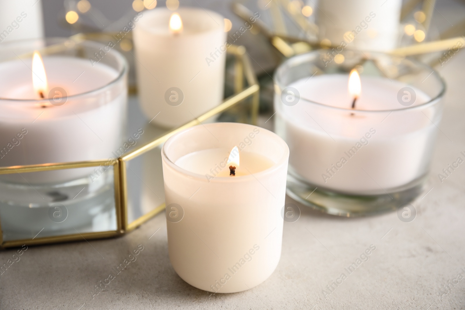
is the camera less than 100 cm away from the candle flame near (39, 76)
Options: Yes | No
Yes

is the camera less than 31 cm away from pixel (312, 122)
Options: Yes | No
No

is the camera less than 30 cm away from pixel (202, 238)
Options: No | Yes
No

is the camera less than 20 cm away from pixel (222, 184)
Options: Yes | No
No

